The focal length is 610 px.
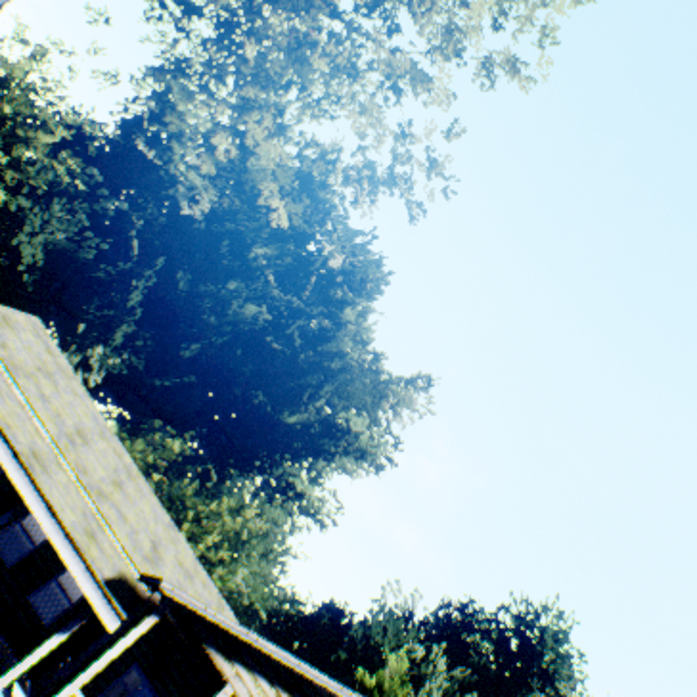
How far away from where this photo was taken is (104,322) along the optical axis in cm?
4483

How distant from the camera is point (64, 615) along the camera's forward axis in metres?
20.4

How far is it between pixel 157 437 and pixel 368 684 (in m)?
41.3

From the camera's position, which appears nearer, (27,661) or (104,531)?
(27,661)

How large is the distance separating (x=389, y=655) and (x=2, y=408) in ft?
114

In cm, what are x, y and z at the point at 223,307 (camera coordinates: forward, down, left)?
(4746, -352, 926)

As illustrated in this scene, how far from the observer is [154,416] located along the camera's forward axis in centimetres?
5914

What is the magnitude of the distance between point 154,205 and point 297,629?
3946 cm

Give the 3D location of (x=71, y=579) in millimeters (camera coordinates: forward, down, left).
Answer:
(29656, 9345, 11541)

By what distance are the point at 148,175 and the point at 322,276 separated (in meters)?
15.5

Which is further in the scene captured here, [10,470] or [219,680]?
[219,680]

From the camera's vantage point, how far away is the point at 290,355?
51.2 meters

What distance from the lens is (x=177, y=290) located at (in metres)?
50.6

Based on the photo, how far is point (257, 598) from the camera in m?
88.0

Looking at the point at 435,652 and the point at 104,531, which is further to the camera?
the point at 435,652

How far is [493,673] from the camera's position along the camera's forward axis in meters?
48.8

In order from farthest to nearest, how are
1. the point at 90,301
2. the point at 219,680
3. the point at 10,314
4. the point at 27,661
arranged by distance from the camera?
the point at 90,301 > the point at 10,314 > the point at 219,680 > the point at 27,661

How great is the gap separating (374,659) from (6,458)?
41937 millimetres

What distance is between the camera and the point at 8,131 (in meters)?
41.9

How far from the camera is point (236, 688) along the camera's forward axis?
17030 millimetres

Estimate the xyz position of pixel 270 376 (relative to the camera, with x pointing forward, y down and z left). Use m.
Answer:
(55.02, 1.85, 6.47)

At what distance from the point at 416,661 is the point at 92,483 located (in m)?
38.5

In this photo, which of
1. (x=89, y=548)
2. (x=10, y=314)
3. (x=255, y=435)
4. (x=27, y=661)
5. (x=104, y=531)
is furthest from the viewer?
(x=255, y=435)
